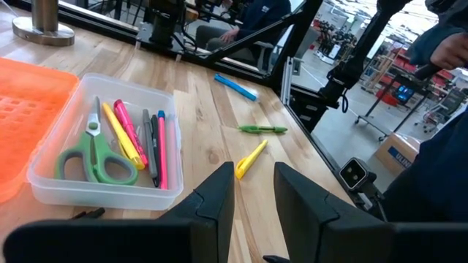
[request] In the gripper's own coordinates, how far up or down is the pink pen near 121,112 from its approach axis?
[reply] Down: 0.032 m
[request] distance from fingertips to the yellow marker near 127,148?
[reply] About 0.229 m
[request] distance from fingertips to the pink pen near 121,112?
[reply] About 0.293 m
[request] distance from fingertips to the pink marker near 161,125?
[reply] About 0.280 m
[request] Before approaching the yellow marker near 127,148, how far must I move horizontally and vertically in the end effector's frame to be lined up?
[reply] Left: 0.143 m, down: 0.060 m
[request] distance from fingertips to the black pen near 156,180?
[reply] About 0.197 m
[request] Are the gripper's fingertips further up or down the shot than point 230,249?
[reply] Up
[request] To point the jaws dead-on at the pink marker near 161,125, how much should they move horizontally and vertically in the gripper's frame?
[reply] Left: 0.123 m, down: 0.055 m
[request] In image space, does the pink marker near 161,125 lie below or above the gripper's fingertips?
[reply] Above
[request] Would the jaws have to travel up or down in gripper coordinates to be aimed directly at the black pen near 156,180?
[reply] Down
